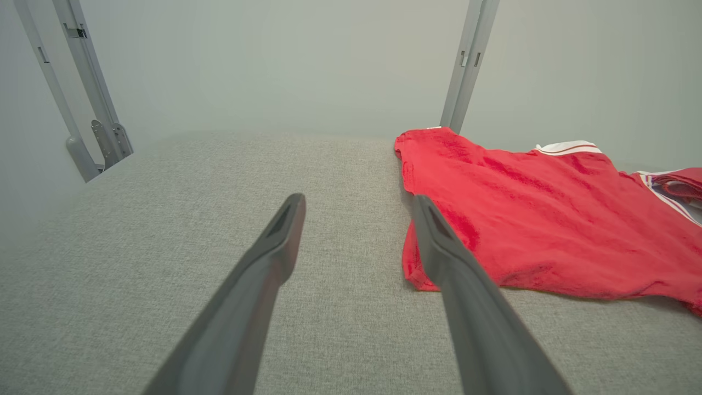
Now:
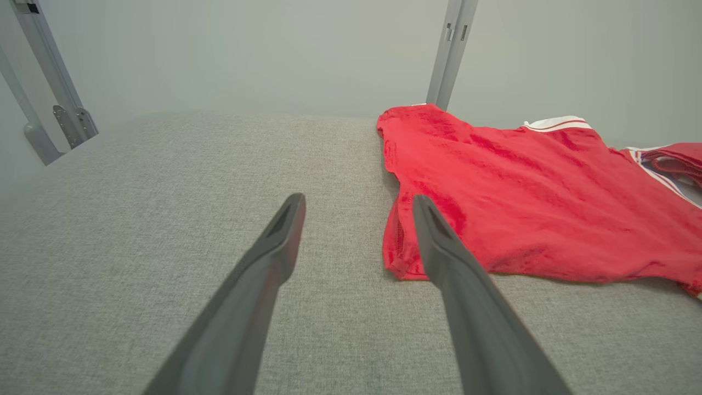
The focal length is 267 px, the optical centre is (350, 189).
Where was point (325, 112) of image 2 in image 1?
[343, 132]
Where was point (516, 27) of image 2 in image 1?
[528, 54]
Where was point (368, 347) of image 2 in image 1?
[390, 348]
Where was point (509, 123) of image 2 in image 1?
[523, 148]
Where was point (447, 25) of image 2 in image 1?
[461, 52]
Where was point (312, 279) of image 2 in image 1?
[339, 286]
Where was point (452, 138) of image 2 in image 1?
[466, 160]
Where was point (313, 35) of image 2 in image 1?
[334, 61]
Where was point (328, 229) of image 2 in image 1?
[352, 242]
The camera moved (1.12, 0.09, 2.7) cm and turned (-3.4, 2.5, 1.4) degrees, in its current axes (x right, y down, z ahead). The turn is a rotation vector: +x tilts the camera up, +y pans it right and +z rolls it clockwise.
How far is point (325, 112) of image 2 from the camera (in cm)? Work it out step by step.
Match in image 1: (343, 132)
Lens distortion: small
Without the rotation = (343, 132) rotated by (3.4, -2.5, -1.4) degrees = (330, 115)
Disparity in x = 330 - 325 = 5 px, too small to triangulate
Depth by eye ≈ 75.5 cm
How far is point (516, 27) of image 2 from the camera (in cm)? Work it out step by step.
Match in image 1: (528, 54)
Lens distortion: small
Without the rotation = (528, 54) rotated by (3.4, -2.5, -1.4) degrees = (514, 33)
Disparity in y = 33 - 27 = 6 px, too small to triangulate
Depth by eye ≈ 65.0 cm
